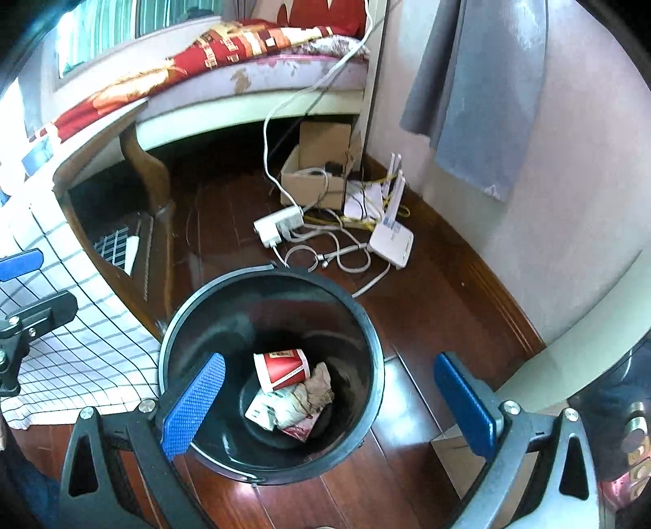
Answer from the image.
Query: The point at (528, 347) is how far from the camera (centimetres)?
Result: 47.5 cm
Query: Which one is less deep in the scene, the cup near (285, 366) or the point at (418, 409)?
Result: the cup near (285, 366)
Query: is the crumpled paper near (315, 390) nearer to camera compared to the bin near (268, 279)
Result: nope
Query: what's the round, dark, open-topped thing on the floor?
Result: a trash bin
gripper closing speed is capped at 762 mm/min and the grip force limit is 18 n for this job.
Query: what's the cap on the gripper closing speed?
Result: the closing speed is capped at 762 mm/min.
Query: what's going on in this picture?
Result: a gripper with blue pads is held over a dark bin with some trash in it, in a bedroom with a wooden floor, a bed and a tangle of white cables.
